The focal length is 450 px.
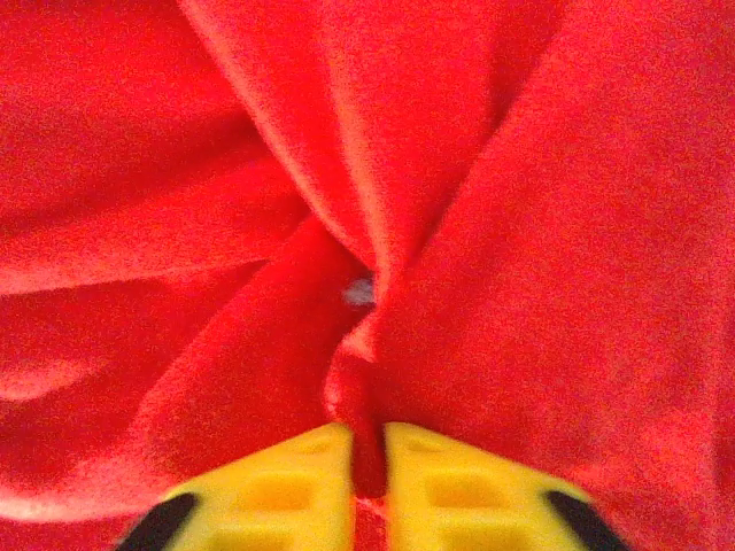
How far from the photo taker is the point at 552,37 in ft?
0.27

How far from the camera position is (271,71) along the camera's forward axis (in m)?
0.08

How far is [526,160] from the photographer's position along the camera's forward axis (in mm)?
86

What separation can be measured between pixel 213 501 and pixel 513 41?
0.297ft

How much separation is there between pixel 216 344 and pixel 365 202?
1.69 inches

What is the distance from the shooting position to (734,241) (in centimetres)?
9.2

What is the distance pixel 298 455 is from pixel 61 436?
67 millimetres

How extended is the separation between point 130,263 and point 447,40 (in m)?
0.08

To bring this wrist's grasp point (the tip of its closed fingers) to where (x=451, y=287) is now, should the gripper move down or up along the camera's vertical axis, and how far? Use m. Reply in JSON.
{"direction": "up", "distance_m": 0.033}

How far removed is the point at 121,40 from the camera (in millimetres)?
83

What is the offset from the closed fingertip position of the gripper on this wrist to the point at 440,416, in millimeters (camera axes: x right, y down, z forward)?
(15, -6, 1)

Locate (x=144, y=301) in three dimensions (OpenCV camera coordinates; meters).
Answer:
(-0.049, 0.005, 0.100)

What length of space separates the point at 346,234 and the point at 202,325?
4.0cm

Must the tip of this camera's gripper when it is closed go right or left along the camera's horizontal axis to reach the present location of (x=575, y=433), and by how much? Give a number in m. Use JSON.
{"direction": "right", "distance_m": 0.046}

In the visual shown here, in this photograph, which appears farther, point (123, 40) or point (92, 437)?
point (92, 437)

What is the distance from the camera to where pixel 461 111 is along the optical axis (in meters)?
0.08

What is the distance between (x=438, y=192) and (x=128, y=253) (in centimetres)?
6.5

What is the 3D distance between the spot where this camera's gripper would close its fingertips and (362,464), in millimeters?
6

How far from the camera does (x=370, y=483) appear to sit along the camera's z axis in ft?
0.29

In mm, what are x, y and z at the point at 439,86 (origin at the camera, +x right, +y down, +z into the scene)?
(14, -34, 80)

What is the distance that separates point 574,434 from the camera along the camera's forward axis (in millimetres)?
101

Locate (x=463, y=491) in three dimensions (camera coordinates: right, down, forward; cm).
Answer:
(1.6, 3.4, 7.2)

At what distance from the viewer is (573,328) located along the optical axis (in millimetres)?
96
